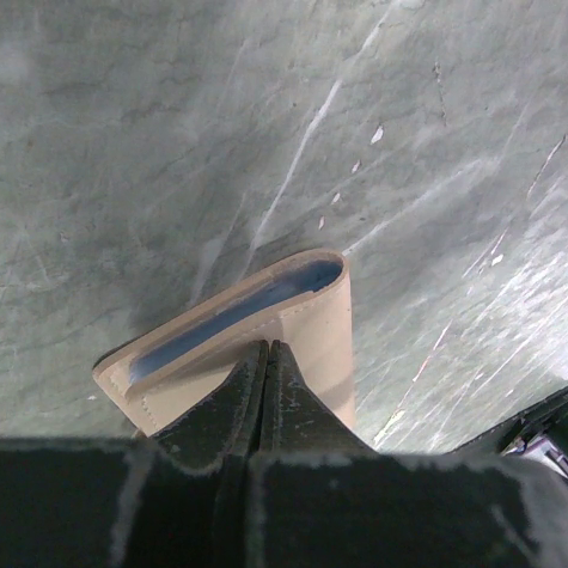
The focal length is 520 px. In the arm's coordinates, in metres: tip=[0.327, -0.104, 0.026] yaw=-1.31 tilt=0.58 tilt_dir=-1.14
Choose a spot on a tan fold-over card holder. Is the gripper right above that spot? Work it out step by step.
Tan fold-over card holder: pixel (287, 304)
Going straight down, the gripper lands at: (237, 306)
Offset right in the picture ~ 0.008 m
Offset up in the picture ~ 0.012 m
Picture right, in the arm's axes = (cos(yaw), sin(yaw)) = (cos(-1.31), sin(-1.31)) = (0.258, -0.966)
Picture up, in the arm's axes = (-sin(yaw), cos(yaw)) = (0.966, 0.258)
Move = offset right * picture right + offset up * picture up = 0.008 * (0.258, -0.966) + 0.012 * (0.966, 0.258) = (0.014, -0.005) m
New position = tip + move = (0.327, -0.104) + (0.014, -0.005) = (0.341, -0.109) m
Distance to move = sqrt(0.014**2 + (-0.005)**2) = 0.015 m
Lined up (within 0.02 m)? 0.015 < 0.02, so yes
